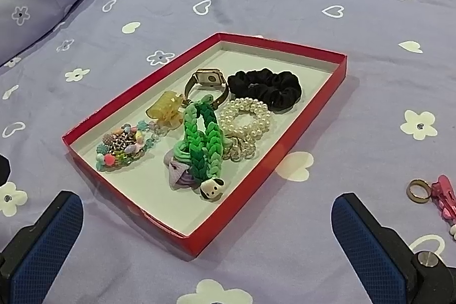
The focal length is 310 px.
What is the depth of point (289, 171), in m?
0.256
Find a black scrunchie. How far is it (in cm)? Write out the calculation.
Pixel: (265, 86)
Edge pixels: (227, 84), (301, 95)
Span in pixels = sqrt((301 - 227)^2 + (95 - 84)^2) = 75 px
True span ≈ 8.6 cm
Depth = focal length * true span / span in pixels = 310 * 8.6 / 75 = 35.5 cm
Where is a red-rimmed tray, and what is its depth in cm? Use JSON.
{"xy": [318, 104], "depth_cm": 30.3}
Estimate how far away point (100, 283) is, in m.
0.178
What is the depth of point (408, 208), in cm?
19.7
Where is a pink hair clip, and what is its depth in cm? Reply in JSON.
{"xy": [451, 205], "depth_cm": 17.6}
